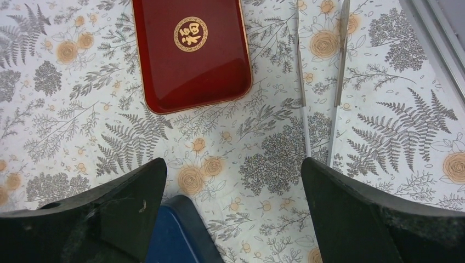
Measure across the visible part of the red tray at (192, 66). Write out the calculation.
Actual size ≈ 16.7 cm
Edges: (139, 58), (246, 44)
Apparent size = √((246 − 139)² + (58 − 44)²) = 108 px
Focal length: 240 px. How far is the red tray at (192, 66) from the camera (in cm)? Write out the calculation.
Distance = focal length × actual size / apparent size = 240 × 16.7 / 108 = 37.1 cm
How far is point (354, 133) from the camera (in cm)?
32.5
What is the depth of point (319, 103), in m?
0.33
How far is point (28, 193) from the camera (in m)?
0.41
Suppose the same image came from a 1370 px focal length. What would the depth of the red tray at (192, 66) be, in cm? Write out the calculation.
Distance = focal length × actual size / apparent size = 1370 × 16.7 / 108 = 211.8 cm
